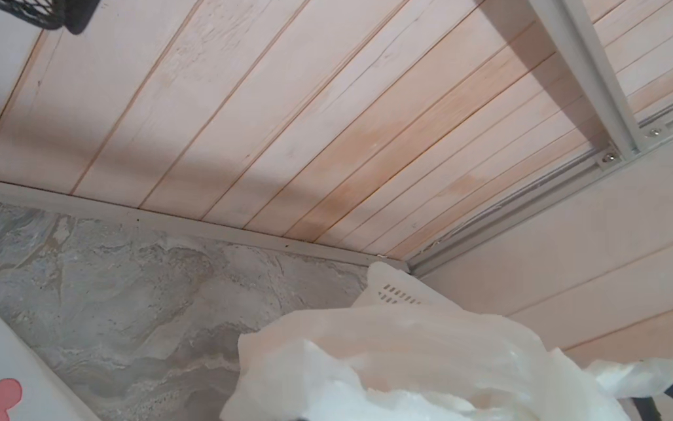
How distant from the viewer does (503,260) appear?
30.15 inches

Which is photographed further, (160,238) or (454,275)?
(454,275)

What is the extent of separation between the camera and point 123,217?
1.297 feet

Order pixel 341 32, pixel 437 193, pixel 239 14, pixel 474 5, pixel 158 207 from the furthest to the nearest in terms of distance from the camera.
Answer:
pixel 437 193
pixel 158 207
pixel 474 5
pixel 341 32
pixel 239 14

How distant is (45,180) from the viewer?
36.0 centimetres

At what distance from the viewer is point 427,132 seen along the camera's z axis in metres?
0.520

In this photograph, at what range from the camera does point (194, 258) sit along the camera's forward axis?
1.420ft

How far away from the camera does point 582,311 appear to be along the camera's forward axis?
693 millimetres

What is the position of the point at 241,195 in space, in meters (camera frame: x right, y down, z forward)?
(-0.109, -0.016, 0.489)

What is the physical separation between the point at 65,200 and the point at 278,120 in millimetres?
203

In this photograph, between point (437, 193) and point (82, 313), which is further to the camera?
point (437, 193)

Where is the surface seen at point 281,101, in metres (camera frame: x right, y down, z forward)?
(-0.052, -0.093, 0.395)

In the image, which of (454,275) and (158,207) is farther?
(454,275)

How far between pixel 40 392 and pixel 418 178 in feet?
1.536

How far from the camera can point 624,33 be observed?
49.2 cm

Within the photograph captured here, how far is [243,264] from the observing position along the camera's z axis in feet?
1.584

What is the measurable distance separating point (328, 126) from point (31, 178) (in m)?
0.276

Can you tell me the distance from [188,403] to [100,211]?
0.582 ft

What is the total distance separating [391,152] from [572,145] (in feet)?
1.002

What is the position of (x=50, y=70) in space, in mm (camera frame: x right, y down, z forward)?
(-200, -91, 284)

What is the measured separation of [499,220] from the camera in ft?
2.470

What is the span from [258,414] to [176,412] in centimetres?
29.6

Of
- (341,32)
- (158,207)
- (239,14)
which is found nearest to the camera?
(239,14)
